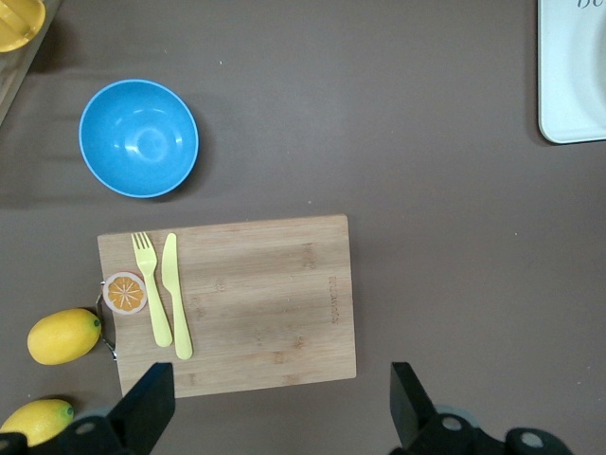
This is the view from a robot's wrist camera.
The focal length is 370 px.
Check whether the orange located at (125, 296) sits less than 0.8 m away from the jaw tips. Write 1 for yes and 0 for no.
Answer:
1
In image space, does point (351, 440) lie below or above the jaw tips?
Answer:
below
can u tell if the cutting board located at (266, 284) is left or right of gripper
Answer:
left
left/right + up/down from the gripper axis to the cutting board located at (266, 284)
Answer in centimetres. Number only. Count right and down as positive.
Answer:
-4.4, 3.9
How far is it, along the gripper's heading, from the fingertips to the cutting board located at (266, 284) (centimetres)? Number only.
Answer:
33.3
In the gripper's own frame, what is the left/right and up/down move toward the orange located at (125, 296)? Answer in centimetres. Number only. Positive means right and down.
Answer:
-22.8, 5.0
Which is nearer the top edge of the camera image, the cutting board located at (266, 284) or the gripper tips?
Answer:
the cutting board located at (266, 284)
